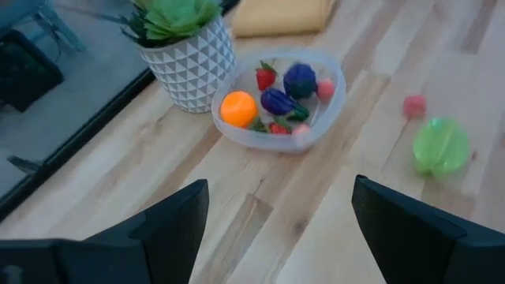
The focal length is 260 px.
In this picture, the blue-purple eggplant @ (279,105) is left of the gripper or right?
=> Pretty sure it's right.
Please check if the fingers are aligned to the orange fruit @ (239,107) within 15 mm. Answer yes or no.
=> No.
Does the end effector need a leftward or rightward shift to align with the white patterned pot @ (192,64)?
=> Going by the photo, left.
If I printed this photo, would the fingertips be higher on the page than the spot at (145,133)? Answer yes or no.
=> No.
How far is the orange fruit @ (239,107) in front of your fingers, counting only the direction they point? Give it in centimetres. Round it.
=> Around 24 cm to go.
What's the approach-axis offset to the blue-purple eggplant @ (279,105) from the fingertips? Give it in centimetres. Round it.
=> About 25 cm, forward only.
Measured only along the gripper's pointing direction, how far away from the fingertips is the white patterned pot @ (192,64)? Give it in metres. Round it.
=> Estimated 0.27 m.
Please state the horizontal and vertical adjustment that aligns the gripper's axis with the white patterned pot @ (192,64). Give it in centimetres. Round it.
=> The gripper should go 10 cm left and 4 cm up.
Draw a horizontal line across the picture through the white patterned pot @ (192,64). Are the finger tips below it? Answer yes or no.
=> Yes.
